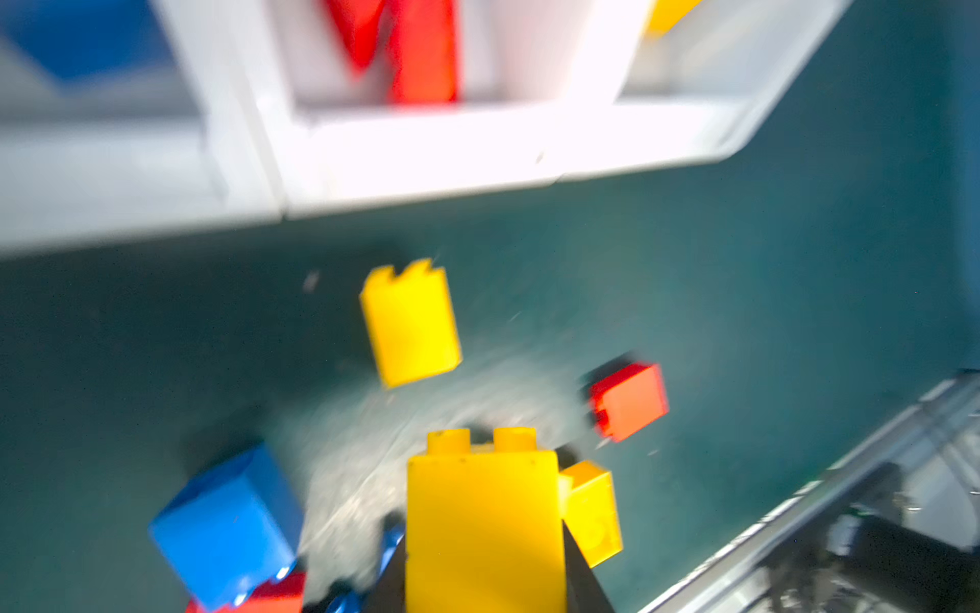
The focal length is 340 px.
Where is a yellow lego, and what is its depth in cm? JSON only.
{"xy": [406, 305], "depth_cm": 14.2}
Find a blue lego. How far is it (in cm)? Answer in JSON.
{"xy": [226, 531], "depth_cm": 12.4}
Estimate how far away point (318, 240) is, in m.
0.156
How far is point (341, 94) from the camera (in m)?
0.150
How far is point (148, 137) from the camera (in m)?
0.095
